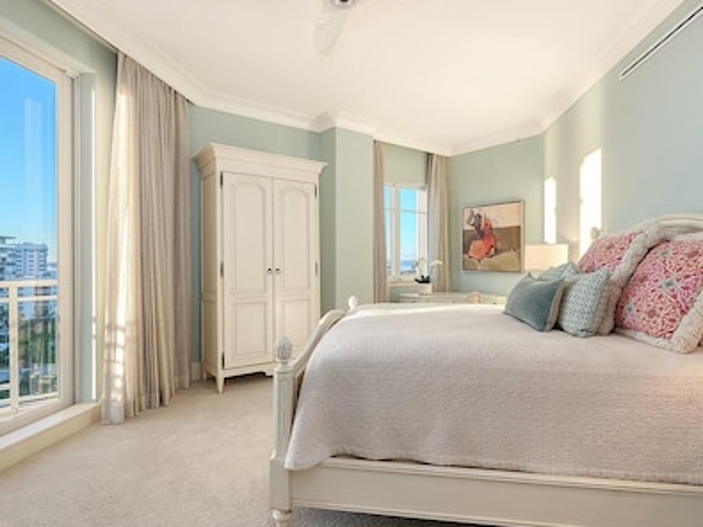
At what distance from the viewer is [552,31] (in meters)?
2.78

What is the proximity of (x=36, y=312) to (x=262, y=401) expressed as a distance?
1619 millimetres

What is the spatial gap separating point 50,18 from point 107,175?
37.8 inches

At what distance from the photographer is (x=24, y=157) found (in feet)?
8.64

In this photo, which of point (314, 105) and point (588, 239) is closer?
point (588, 239)

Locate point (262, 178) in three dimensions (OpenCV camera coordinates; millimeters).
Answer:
(-768, -726, 3688)

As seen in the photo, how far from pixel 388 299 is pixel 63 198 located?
11.0 feet

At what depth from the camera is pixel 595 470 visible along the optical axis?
4.78 feet

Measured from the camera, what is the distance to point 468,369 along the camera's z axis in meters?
1.54

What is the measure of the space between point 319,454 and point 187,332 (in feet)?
7.86

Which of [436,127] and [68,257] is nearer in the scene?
[68,257]

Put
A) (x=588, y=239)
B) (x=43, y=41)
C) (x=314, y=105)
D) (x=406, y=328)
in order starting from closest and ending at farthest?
(x=406, y=328) < (x=43, y=41) < (x=588, y=239) < (x=314, y=105)

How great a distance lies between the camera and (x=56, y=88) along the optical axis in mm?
2822

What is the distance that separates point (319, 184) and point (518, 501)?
3480mm

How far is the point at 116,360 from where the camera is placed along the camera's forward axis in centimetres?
288

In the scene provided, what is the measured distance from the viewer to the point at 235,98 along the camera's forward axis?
12.9 ft

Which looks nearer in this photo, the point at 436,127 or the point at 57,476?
the point at 57,476

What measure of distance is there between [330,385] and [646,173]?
7.84 feet

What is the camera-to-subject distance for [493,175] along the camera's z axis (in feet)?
16.2

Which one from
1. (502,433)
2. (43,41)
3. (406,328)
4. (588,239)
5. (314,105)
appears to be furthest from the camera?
(314,105)

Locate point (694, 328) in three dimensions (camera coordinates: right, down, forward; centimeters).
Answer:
(127, 24, 157)

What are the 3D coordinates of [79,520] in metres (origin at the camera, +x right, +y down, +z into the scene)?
(-1.12, 1.06, 1.75)

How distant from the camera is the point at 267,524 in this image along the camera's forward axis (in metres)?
1.72
